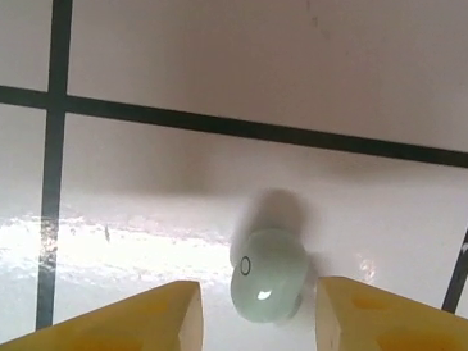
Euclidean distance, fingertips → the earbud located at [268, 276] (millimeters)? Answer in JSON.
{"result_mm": 13}
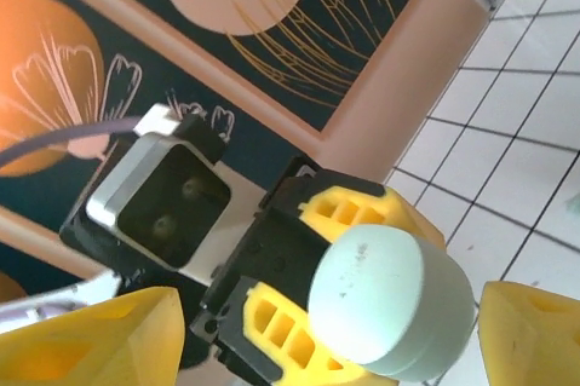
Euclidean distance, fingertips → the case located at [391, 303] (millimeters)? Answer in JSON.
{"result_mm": 38}
